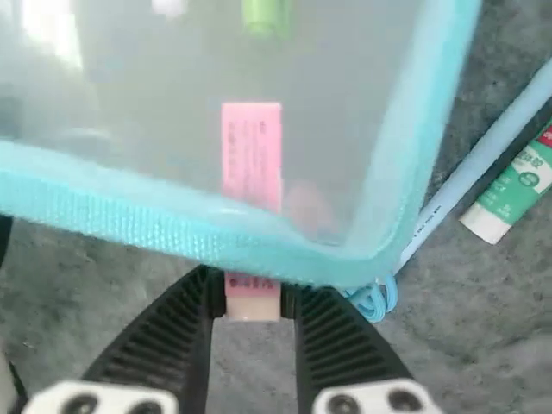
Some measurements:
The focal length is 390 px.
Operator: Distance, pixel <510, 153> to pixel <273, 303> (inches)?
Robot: 5.6 in
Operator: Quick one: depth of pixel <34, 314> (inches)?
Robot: 8.8 in
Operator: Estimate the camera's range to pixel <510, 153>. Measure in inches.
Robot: 7.4 in
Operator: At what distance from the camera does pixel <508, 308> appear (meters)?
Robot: 0.219 m
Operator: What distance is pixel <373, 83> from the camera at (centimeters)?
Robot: 17.5 cm
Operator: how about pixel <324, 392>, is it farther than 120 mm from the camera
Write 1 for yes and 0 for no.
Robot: 0
